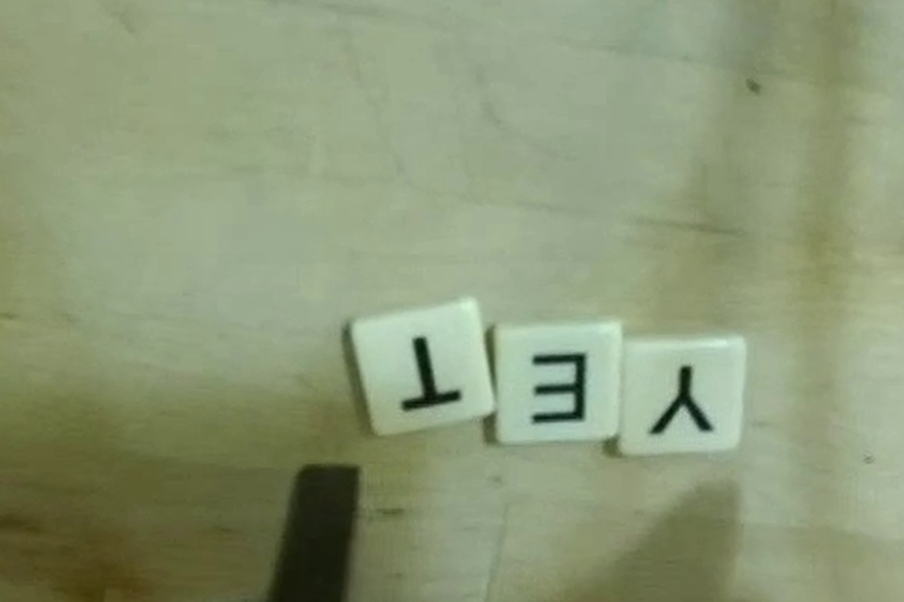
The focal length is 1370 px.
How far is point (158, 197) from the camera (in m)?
0.19
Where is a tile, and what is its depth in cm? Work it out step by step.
Location: (558, 358)
Opposite edges: (496, 381), (618, 381)
Apparent size = 618 - 496 = 122 px
Actual size: about 1.9 cm
Distance = focal length * actual size / apparent size = 1370 * 1.9 / 122 = 21.3 cm
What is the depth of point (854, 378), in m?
0.21
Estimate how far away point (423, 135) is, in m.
0.19
